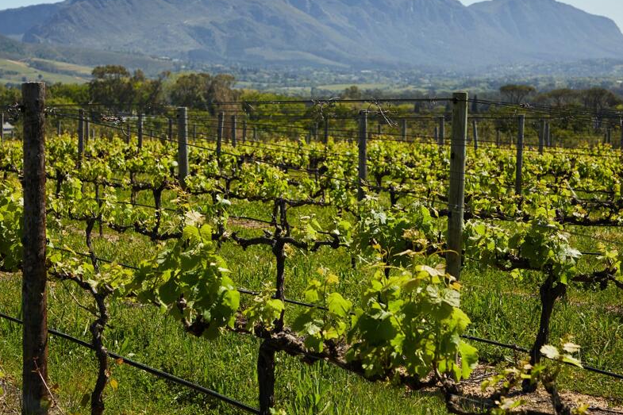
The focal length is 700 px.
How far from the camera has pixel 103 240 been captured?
12.3 m

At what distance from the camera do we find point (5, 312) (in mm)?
8276

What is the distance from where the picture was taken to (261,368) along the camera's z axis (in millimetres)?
4651

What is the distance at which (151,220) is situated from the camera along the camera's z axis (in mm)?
9813

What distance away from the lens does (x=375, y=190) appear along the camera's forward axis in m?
14.7

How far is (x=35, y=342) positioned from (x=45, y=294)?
14.9 inches

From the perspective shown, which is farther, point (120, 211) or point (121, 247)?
point (121, 247)

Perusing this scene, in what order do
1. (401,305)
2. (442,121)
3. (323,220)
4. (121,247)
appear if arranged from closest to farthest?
(401,305) → (121,247) → (323,220) → (442,121)

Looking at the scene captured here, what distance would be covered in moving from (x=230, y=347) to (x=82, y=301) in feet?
7.90

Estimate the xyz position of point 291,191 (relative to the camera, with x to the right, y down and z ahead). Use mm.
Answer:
(-361, -289, 12825)

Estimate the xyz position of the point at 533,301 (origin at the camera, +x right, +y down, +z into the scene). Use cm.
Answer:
(284, 120, 902)

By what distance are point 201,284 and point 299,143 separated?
1577 centimetres

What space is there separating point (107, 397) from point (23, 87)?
2764 millimetres

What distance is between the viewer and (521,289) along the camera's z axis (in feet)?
32.9

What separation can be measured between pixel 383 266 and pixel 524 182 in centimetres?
1365

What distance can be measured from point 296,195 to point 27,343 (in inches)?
277

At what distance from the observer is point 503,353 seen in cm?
747

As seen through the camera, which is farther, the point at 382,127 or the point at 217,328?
the point at 382,127

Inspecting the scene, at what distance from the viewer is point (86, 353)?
7.17 meters

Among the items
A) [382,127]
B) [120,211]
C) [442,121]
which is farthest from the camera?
[382,127]

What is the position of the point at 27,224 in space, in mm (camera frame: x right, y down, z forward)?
(-2176, 128, 5391)

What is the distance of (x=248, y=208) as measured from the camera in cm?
1670

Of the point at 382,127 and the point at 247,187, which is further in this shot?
the point at 382,127
